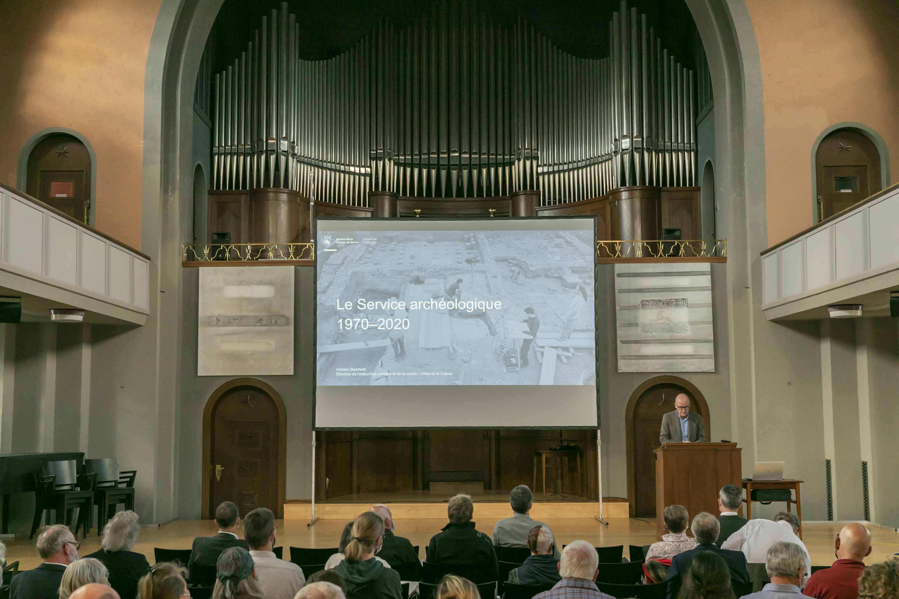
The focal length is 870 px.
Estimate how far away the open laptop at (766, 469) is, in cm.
943.0
